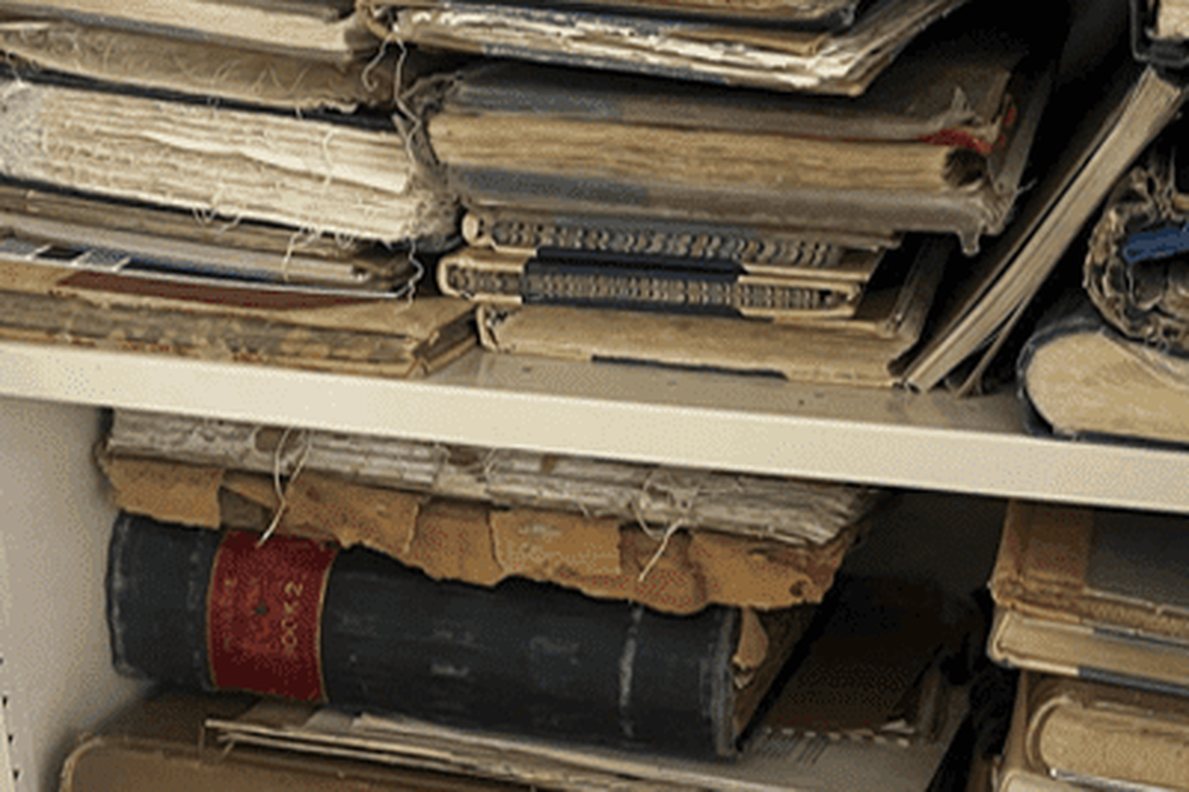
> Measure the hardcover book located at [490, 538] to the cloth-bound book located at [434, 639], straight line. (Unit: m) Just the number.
0.06
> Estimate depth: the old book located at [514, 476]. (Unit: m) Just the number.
1.30
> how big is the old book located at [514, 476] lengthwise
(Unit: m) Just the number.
0.40
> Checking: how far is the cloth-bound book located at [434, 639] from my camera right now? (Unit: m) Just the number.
1.31
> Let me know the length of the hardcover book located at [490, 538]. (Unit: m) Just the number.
0.39
